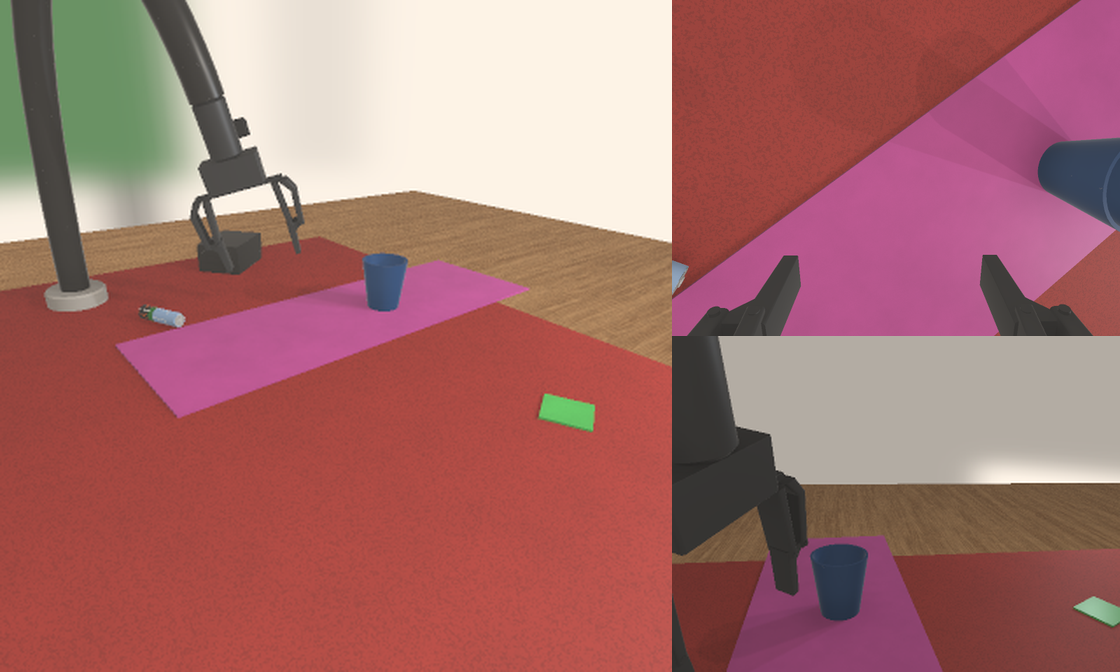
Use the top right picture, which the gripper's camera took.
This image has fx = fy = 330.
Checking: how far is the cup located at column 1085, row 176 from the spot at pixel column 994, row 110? 84 mm
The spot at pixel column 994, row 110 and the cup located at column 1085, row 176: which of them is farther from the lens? the spot at pixel column 994, row 110
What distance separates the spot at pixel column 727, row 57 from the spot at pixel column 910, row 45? 125 mm
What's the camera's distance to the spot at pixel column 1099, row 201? 221 mm
